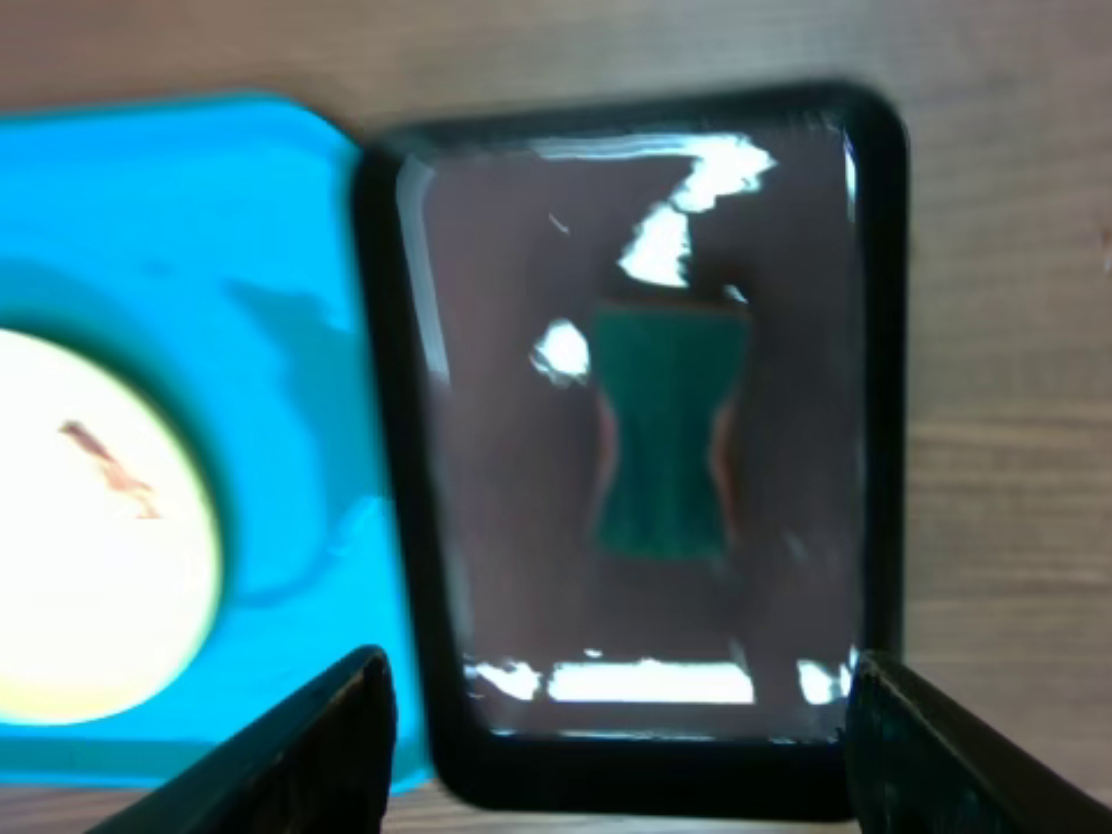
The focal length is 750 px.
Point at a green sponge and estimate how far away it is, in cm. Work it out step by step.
Pixel: (666, 348)
Edge pixels: (670, 306), (670, 559)
Size in the image = 559 − 306 = 253 px
Real size ≈ 10.4 cm
Depth = focal length × real size ÷ size in the image = 750 × 10.4 ÷ 253 = 30.8 cm
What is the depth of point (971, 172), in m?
0.267
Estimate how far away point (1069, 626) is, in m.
0.299
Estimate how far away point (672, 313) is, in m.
0.289
